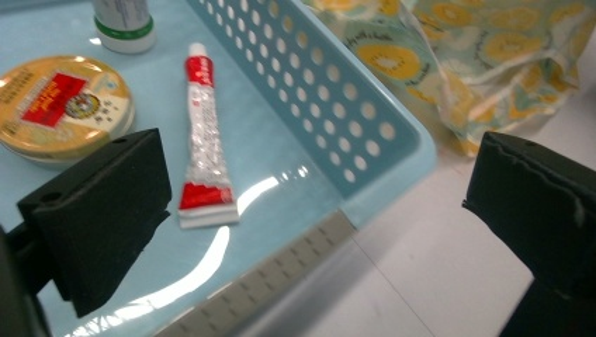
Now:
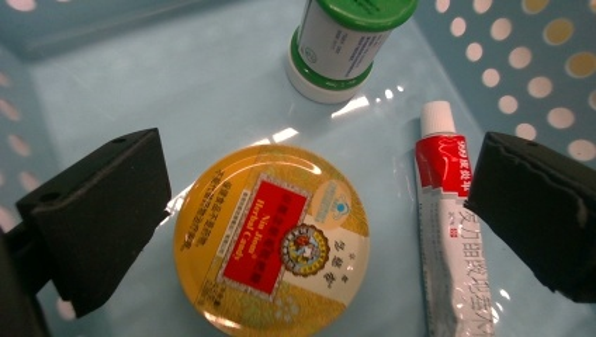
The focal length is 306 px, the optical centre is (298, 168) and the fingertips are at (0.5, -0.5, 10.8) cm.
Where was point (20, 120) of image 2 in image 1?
out of view
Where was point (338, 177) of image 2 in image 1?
[111, 71]
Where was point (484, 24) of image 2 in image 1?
out of view
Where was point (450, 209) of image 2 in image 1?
[194, 91]
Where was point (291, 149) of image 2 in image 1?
[79, 58]
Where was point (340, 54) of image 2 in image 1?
[109, 7]
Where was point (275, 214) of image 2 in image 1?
[63, 89]
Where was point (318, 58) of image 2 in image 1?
[102, 15]
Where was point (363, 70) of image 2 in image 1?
[143, 25]
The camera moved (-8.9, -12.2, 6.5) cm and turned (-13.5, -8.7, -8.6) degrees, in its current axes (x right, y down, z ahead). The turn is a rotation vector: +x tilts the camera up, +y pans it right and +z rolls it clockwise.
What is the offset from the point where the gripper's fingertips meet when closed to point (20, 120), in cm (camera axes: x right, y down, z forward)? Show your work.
Same point in image 1: out of view, so can't triangulate
Estimated depth ≈ 11.8 cm
Right of the camera = (x − centre x) × depth / focal length = (20 − 298) × 11.8 / 306 = -10.7 cm
Down from the camera = (y − centre y) × depth / focal length = (120 − 168) × 11.8 / 306 = -1.9 cm
Offset = (right, down, depth) − fingertips = (-10.7, -1.9, 11.8) − (0.5, -0.5, 10.8) = (-11.2, -1.4, 1.0) cm
Between the fingers? no
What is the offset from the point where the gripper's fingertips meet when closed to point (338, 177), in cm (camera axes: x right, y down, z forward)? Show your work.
Same point in image 1: (111, 71)
Lens distortion: small
Corrected for the turn = (111, 71) rotated by (13.5, 8.7, 8.6) degrees = (174, -31)
Shift in y = -31 − 177 = -208 px
Pixels from centre = -31 − 168 = -199 px
Depth = (focal length × move down − pixels from centre × move ahead) / shift = (306 × (-12.2) − (-199) × 6.5) / (-208) = (-3733.2 − (-1293.5)) / (-208) = -2439.7 / (-208) = 11.7 cm
Right of the camera = (x − centre x) × depth / focal length = (338 − 298) × 11.7 / 306 = 1.5 cm
Down from the camera = (y − centre y) × depth / focal length = (177 − 168) × 11.7 / 306 = 0.3 cm
Offset = (right, down, depth) − fingertips = (1.5, 0.3, 11.7) − (0.5, -0.5, 10.8) = (1.0, 0.8, 0.9) cm
Between the fingers? maybe
